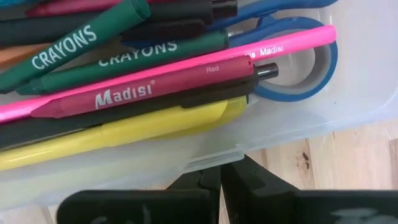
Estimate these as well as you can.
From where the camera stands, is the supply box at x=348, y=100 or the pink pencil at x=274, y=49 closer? The pink pencil
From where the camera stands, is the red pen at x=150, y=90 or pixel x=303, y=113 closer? The red pen at x=150, y=90
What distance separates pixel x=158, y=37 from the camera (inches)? Approx. 3.2 inches
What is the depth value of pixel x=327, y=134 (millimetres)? Approx. 109 millimetres
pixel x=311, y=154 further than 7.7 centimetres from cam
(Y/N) Y
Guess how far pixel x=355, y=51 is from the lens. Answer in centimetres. Approx. 11.1 centimetres
